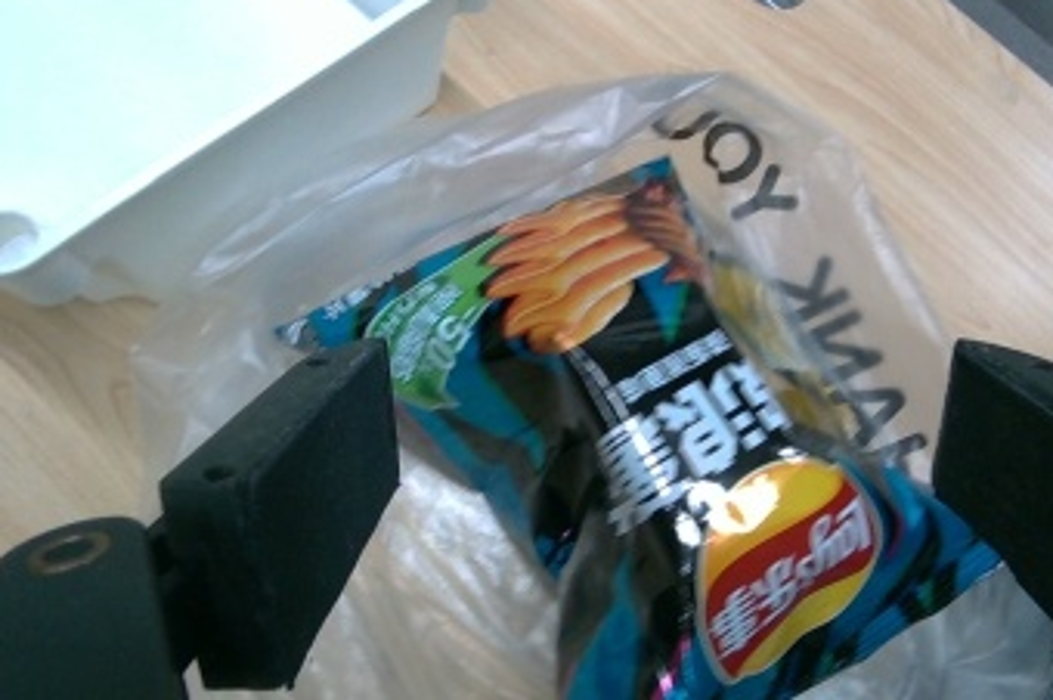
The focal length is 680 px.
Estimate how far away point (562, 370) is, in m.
0.18
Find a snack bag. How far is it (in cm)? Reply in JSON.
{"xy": [614, 385], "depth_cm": 17.2}
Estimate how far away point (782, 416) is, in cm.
17.5
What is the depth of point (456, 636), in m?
0.23
